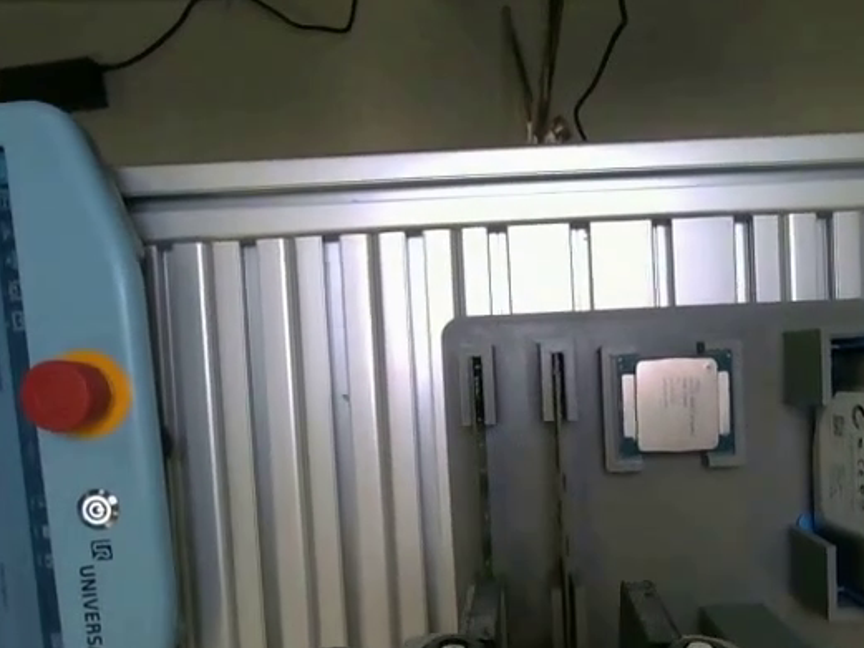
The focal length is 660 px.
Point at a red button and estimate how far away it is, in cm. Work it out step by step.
Location: (67, 395)
Opposite edges: (66, 362), (66, 431)
Span in the image = 431 − 362 = 69 px
Physical span ≈ 2.7 cm
Distance = focal length × physical span ÷ span in the image = 660 × 2.7 ÷ 69 = 25.8 cm
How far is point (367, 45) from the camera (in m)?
1.116
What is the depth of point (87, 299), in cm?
27.0
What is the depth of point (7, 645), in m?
0.283
